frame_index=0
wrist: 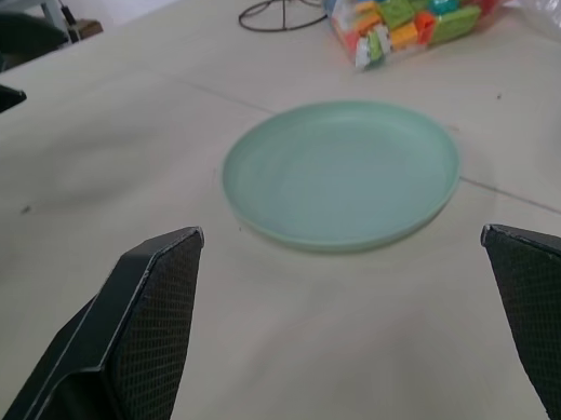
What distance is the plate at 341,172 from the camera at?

~373 mm.

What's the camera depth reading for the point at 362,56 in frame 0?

~506 mm.

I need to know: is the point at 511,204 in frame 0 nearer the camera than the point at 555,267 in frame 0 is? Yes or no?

No.

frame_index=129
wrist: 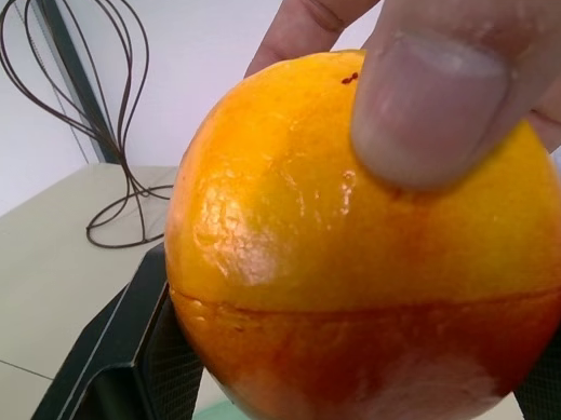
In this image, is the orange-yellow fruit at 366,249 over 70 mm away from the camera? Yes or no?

No.

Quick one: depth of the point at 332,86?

~63 mm.

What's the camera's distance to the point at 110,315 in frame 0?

~63 mm.

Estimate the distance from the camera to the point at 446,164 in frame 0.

~337 mm.

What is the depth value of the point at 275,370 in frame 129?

~57 mm.

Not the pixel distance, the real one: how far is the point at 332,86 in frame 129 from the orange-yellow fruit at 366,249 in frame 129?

~25 mm.

